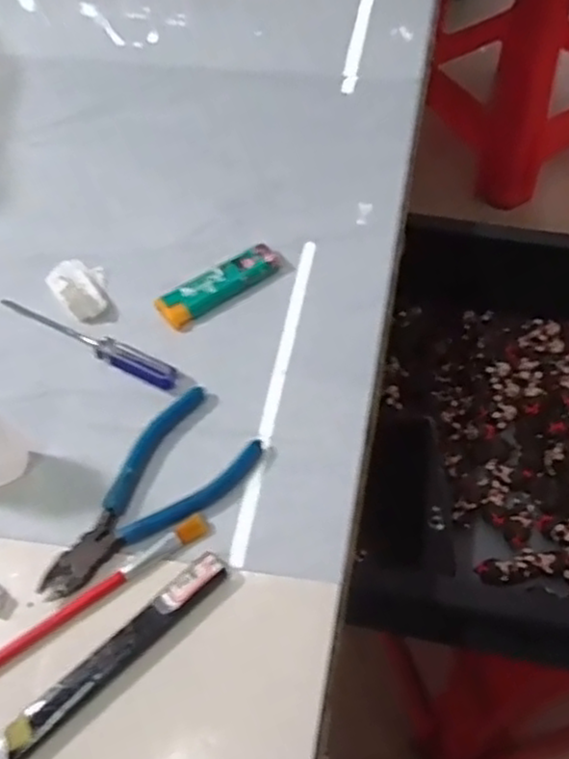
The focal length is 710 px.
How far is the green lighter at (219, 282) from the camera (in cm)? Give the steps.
Opposite edges: (165, 320), (276, 251)
Actual span parallel to the image plane ≈ 8.0 cm
Span in pixels = sqrt((276 - 165)^2 + (320 - 251)^2) = 131 px
Distance = focal length * actual span / span in pixels = 710 * 8.0 / 131 = 43.4 cm
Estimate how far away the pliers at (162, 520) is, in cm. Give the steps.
Opposite edges: (38, 591), (261, 441)
Actual span parallel to the image plane ≈ 13.9 cm
Span in pixels = sqrt((261 - 38)^2 + (591 - 441)^2) = 269 px
Distance = focal length * actual span / span in pixels = 710 * 13.9 / 269 = 36.7 cm
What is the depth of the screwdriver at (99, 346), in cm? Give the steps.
Opposite edges: (0, 302), (178, 382)
Actual span parallel to the image plane ≈ 11.5 cm
Span in pixels = sqrt((178 - 0)^2 + (382 - 302)^2) = 195 px
Distance = focal length * actual span / span in pixels = 710 * 11.5 / 195 = 41.9 cm
